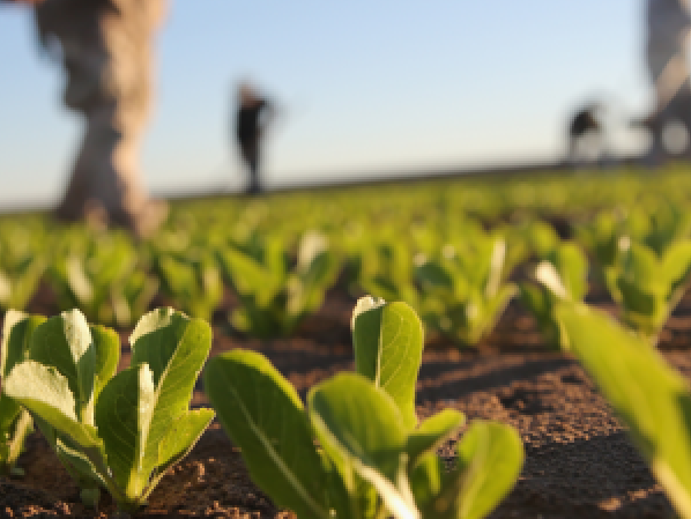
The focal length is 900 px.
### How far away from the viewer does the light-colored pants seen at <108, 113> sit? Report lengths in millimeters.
3001 mm

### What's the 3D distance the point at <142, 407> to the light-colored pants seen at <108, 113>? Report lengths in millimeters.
2346 mm

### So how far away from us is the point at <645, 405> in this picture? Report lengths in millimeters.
574 mm

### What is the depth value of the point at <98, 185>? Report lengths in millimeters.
3036 mm

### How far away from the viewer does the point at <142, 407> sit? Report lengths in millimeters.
743 mm

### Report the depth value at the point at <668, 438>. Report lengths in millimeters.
578 mm

